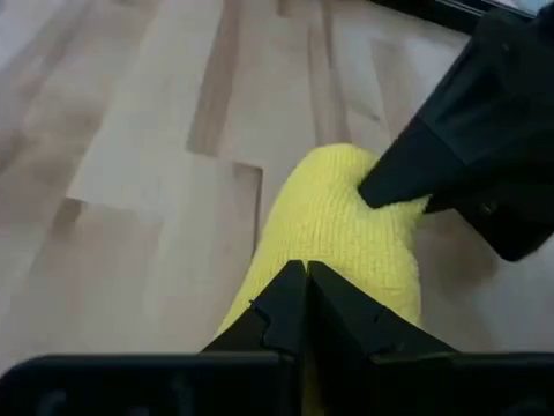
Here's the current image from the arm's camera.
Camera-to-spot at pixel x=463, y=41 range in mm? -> 407 mm
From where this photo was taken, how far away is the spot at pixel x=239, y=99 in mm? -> 235 mm
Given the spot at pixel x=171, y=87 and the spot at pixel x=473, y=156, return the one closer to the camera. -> The spot at pixel x=473, y=156
